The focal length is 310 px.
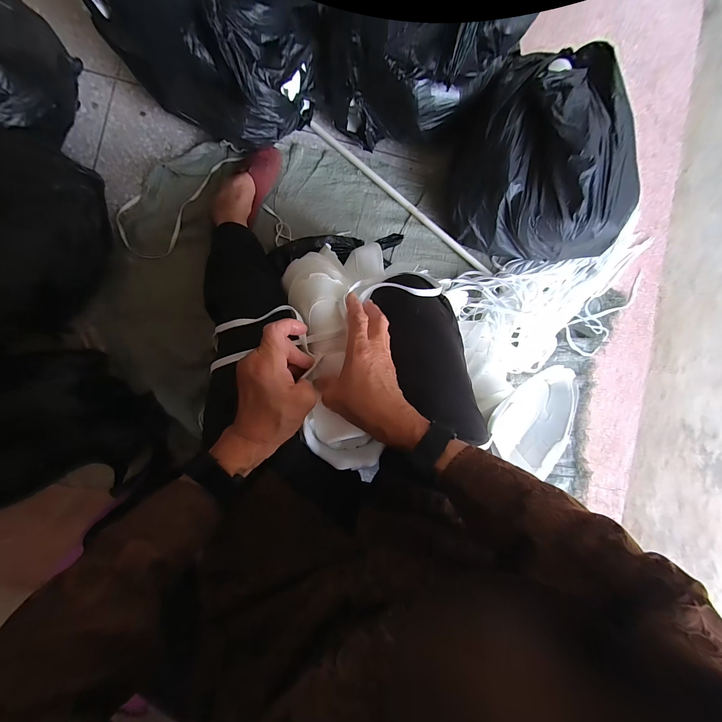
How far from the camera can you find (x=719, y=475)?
3.022 feet

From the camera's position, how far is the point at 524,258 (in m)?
0.808

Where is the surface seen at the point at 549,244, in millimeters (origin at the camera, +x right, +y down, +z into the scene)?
(430, -266, 717)

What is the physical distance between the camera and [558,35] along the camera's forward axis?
2.809ft

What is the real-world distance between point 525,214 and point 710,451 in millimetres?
926

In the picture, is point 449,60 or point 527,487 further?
point 449,60

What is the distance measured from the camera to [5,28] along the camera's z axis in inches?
24.12

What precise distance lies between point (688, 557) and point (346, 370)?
1314mm

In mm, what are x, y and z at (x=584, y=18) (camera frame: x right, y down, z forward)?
(631, -968, 888)

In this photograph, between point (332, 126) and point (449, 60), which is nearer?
point (449, 60)

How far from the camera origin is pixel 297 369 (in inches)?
14.42

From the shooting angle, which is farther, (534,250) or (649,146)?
(649,146)

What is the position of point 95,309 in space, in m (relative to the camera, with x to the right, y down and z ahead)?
(-0.641, -0.124, 0.760)

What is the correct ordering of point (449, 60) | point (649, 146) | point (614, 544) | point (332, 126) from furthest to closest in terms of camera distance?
1. point (649, 146)
2. point (332, 126)
3. point (449, 60)
4. point (614, 544)

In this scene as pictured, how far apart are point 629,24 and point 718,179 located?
0.509 metres

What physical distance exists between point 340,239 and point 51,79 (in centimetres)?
73.2

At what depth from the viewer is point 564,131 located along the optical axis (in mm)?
592

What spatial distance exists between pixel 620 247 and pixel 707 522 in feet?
2.796

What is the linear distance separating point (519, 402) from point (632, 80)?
1.003m

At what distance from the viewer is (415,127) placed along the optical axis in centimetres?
72.7

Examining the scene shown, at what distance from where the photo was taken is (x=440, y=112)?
26.45 inches

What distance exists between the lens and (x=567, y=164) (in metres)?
0.613

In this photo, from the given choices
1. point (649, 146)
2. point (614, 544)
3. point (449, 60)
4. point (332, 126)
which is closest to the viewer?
point (614, 544)
